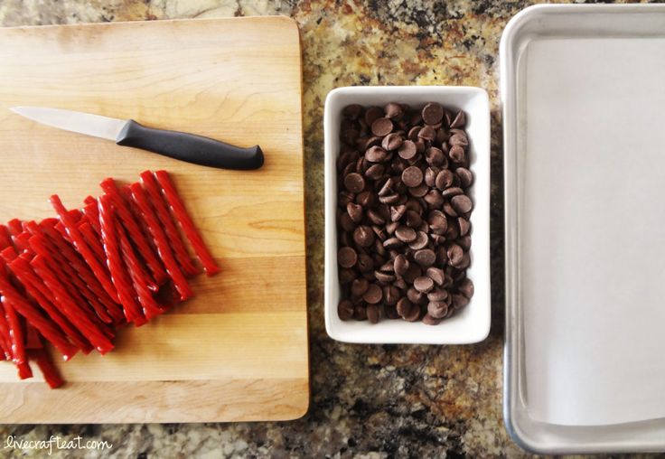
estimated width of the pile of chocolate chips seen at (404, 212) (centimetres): 9.6
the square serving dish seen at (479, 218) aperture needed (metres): 0.117
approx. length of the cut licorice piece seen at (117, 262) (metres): 0.099
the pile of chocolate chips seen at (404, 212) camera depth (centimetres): 47.8
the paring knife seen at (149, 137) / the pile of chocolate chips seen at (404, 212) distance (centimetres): 19.5
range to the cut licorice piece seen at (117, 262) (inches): 19.3
